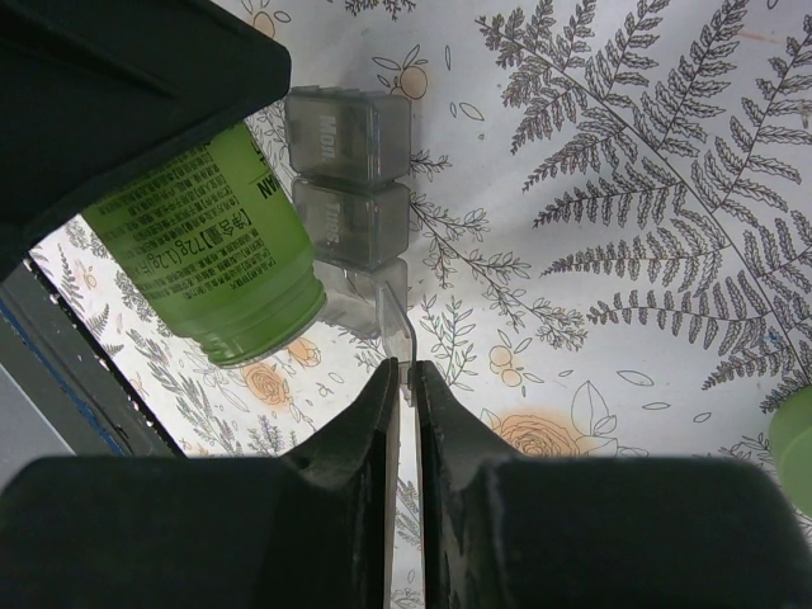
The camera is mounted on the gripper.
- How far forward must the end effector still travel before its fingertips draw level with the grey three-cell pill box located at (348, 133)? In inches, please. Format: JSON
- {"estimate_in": 2.3}
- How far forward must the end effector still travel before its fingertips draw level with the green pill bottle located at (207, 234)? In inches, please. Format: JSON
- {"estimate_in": 0.6}
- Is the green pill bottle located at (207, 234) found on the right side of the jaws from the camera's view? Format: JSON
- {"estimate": false}
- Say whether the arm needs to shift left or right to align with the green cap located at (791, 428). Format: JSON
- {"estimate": "right"}
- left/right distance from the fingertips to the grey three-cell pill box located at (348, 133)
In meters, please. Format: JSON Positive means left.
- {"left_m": 0.017}
